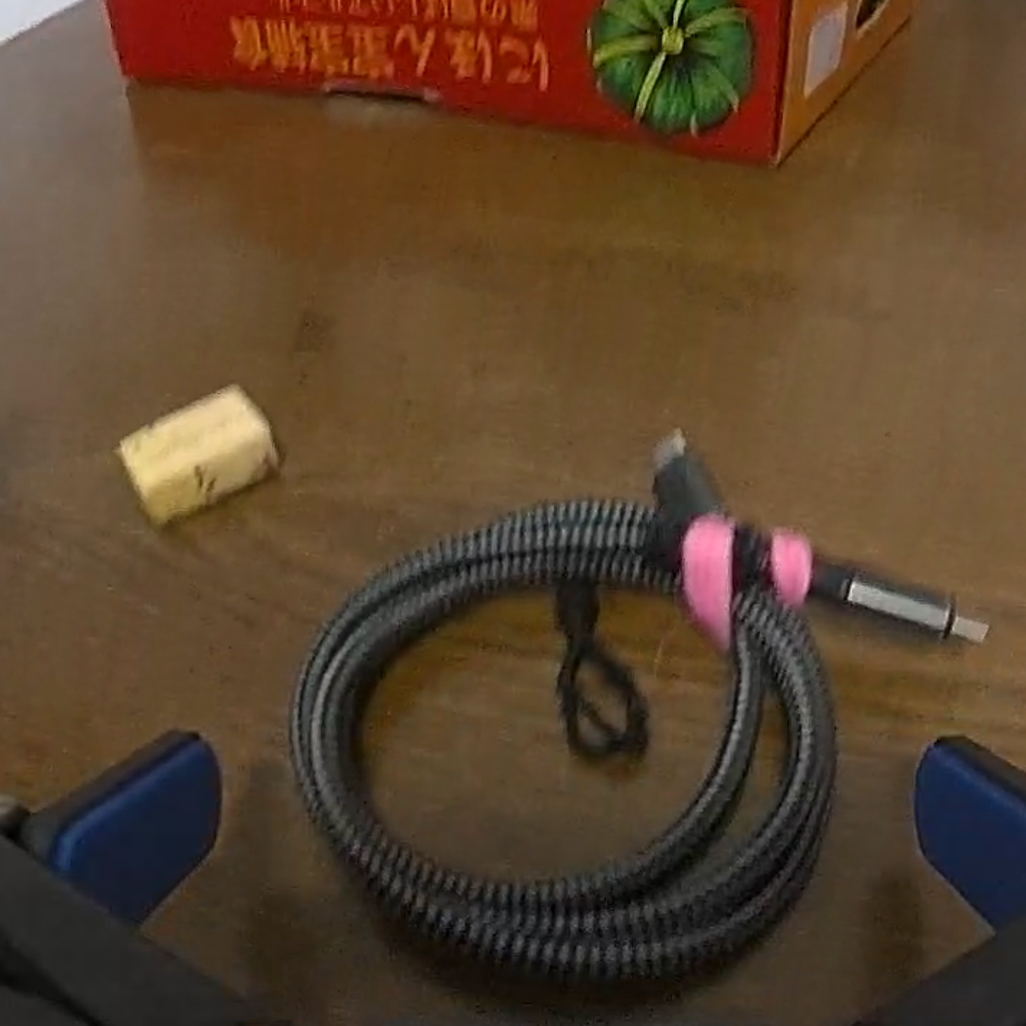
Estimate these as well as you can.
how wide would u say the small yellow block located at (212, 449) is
1.3 inches.
